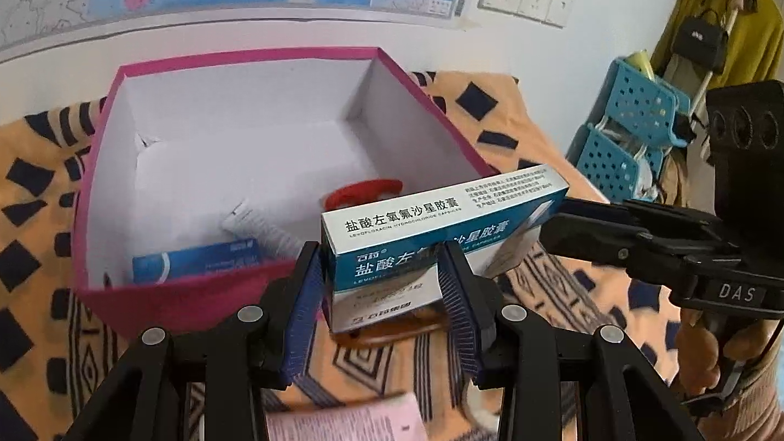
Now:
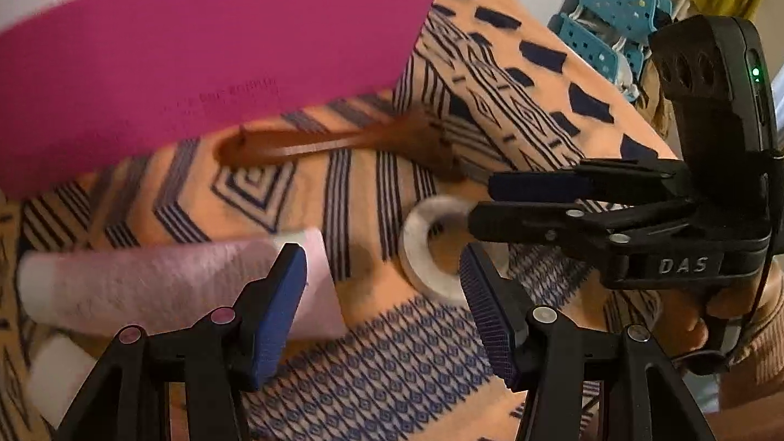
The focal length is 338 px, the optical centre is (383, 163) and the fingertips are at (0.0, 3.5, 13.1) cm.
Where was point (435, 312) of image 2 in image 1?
[483, 437]
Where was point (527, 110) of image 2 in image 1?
[555, 274]
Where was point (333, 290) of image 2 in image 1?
[423, 428]
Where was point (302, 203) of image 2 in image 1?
[399, 373]
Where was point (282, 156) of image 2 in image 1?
[383, 341]
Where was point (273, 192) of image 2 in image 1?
[379, 366]
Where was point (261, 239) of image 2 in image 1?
[375, 402]
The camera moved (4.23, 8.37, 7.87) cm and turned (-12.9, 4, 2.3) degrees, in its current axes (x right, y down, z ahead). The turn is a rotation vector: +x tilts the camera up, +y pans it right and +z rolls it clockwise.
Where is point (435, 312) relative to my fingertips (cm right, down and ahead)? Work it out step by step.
Match in image 1: (483, 437)
Lens distortion: too large to triangulate
Depth ≈ 14.9 cm
Right of the camera ≈ 2.5 cm
Down from the camera ≈ 7.1 cm
From the fingertips = (right, down, depth) − fingertips = (2.5, 7.1, 14.9) − (0.0, 3.5, 13.1) = (2.5, 3.6, 1.8) cm
Between the fingers? no
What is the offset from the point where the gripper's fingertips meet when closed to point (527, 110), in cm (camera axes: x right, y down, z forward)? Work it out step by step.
Match in image 1: (555, 274)
Lens distortion: too large to triangulate
Depth ≈ 26.9 cm
Right of the camera ≈ 12.4 cm
Down from the camera ≈ -4.6 cm
From the fingertips = (right, down, depth) − fingertips = (12.4, -4.6, 26.9) − (0.0, 3.5, 13.1) = (12.4, -8.1, 13.8) cm
Between the fingers? no
